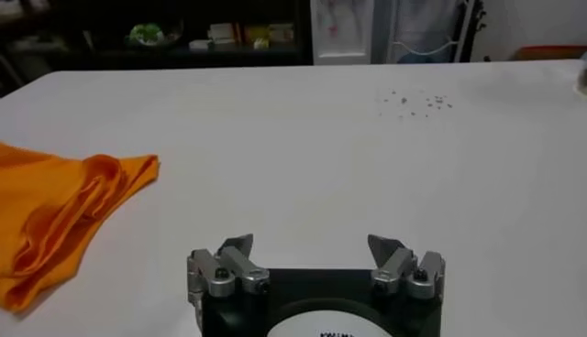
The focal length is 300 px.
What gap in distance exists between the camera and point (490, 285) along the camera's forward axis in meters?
0.252

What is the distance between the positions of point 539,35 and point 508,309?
2.010 metres

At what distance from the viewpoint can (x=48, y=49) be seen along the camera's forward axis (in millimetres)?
2081

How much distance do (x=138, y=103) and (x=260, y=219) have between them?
1.368 feet

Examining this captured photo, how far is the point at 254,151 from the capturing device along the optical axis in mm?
428

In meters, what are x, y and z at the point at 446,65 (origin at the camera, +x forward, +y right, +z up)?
(0.579, 0.290, 0.203)

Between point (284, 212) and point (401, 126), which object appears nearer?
point (284, 212)

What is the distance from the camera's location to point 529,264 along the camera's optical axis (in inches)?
10.33

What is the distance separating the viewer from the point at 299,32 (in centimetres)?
171.1

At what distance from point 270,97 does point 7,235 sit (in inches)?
15.83

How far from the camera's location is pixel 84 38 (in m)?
2.006

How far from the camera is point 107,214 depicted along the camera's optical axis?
35.7 cm

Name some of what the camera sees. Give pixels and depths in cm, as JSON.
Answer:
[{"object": "shirt", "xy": [64, 211], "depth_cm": 33.4}]

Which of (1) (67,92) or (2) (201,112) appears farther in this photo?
(1) (67,92)

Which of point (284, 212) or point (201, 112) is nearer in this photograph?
point (284, 212)

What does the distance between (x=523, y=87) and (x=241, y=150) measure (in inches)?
18.51

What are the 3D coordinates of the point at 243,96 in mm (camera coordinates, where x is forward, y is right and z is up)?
(561, -100, 137)

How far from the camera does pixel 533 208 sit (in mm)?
307
